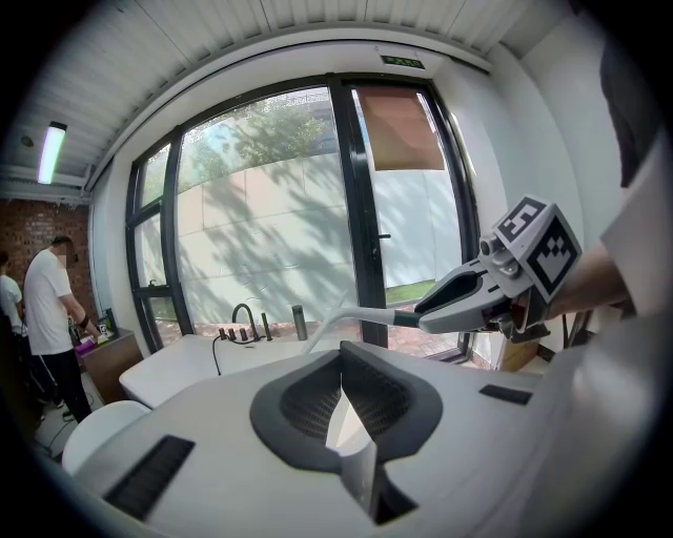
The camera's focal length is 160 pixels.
> depth of the spot at pixel (303, 193)
(in centimeters)
about 107.1cm
> Calculate the distance from the spot at pixel (307, 269) to the spot at pixel (296, 154). (in centimeters)
about 89.1cm
> Depth of the spot at pixel (363, 156) from the viewer (centimeters)?
about 101.1cm
> What's the distance from my viewpoint to the spot at pixel (386, 249) (centimeters)?
about 108.1cm
> Check whether the distance from the camera to the spot at pixel (313, 212) exceeds 300cm.
nope
> Quick one: depth of the spot at pixel (307, 269) (centimeters)?
about 111.4cm
> How far back from the lens is the spot at pixel (358, 241) (centimeters)?
about 103.7cm
